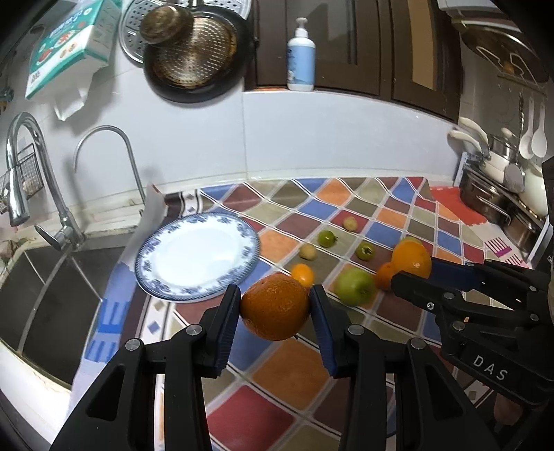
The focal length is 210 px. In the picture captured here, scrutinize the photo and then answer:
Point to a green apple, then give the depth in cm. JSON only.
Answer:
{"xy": [357, 286], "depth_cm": 23.4}

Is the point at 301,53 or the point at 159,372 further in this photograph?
the point at 301,53

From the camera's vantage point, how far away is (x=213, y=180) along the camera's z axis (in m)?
0.471

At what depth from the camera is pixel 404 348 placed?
6.7 cm

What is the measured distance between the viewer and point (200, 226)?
397 millimetres

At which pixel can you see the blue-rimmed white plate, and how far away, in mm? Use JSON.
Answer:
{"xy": [149, 250], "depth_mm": 335}

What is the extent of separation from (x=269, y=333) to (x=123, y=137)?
0.397m

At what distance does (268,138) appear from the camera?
1.417 ft

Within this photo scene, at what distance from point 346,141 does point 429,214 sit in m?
0.282

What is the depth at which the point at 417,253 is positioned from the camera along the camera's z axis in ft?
0.438

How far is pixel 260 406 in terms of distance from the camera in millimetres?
160

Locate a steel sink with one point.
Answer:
[52, 278]

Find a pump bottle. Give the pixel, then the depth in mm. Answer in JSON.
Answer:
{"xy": [300, 59], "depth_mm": 331}

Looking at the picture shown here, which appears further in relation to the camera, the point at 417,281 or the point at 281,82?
the point at 281,82

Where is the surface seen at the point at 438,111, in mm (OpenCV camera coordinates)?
(549, -418, 462)

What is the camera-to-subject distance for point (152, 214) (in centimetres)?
38.5

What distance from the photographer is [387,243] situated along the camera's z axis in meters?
0.356

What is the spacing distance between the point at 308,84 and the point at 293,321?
1.519 ft

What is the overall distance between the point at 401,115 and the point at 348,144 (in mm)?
183

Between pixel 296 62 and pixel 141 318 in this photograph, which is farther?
pixel 296 62

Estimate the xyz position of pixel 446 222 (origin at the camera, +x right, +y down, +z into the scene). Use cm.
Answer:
(43.4, -3.4, 41.0)
